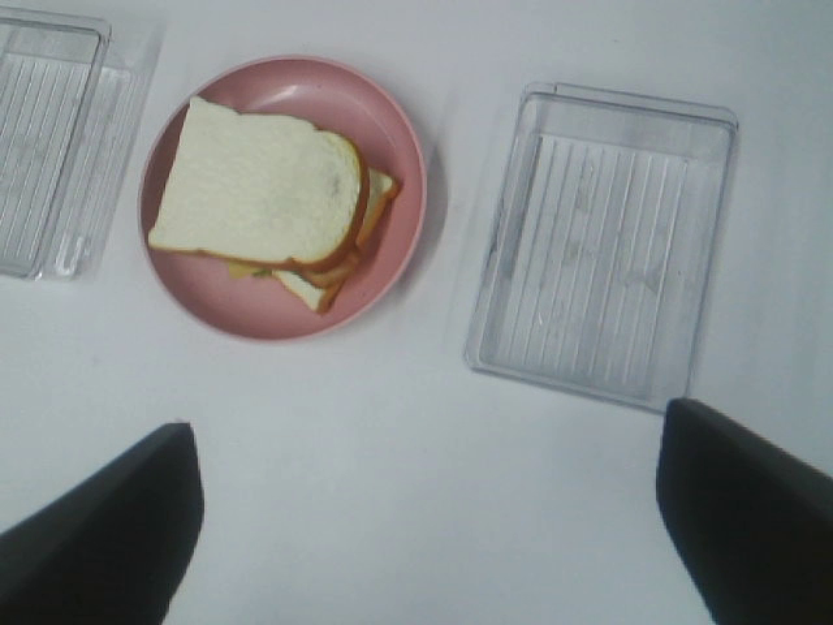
Compared with the fingertips, the plate at pixel [322, 91] sits off to the side by 0.060 metres to the left.
The side of the gripper that the slice at pixel [267, 189] is on is the left.
Judging by the wrist camera, the tool tip reaches alignment with the plate at pixel [322, 91] by moving up.
